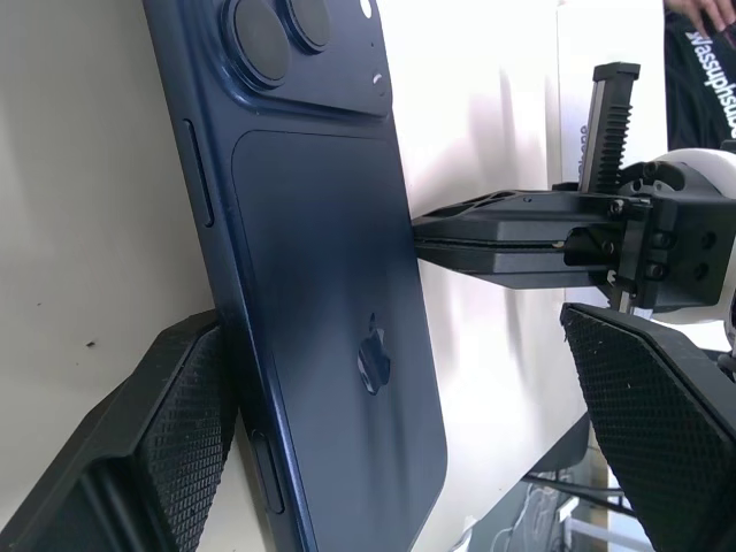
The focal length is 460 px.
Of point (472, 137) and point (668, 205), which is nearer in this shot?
point (668, 205)

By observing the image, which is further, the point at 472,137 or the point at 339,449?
the point at 472,137

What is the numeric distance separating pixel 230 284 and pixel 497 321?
162mm

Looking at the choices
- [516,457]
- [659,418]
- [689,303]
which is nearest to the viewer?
[659,418]

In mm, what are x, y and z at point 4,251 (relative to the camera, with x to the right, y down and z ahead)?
(-59, -4, 72)

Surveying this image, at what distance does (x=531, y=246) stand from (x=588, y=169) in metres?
0.041

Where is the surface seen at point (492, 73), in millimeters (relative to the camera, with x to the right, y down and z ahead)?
(57, -95, 208)

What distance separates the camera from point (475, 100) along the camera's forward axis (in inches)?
7.75

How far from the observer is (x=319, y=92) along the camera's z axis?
0.099 m

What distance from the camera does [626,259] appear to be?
14.9cm

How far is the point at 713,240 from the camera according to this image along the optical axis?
0.454 feet

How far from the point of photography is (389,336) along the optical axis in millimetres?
124

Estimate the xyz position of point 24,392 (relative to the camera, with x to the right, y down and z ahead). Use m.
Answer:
(-0.057, 0.019, 0.074)

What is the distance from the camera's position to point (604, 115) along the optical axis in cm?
15.9

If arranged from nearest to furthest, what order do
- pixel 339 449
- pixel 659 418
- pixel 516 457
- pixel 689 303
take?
pixel 659 418 → pixel 339 449 → pixel 689 303 → pixel 516 457

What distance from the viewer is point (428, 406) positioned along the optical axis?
0.142 metres

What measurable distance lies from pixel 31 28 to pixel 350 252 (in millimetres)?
71

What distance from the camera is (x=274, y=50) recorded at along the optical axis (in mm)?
85

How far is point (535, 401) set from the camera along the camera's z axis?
25.4 centimetres

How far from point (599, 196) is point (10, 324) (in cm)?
16.1

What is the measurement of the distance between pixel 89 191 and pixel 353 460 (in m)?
0.079

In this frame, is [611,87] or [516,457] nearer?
[611,87]

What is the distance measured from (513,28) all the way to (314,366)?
8.29 inches
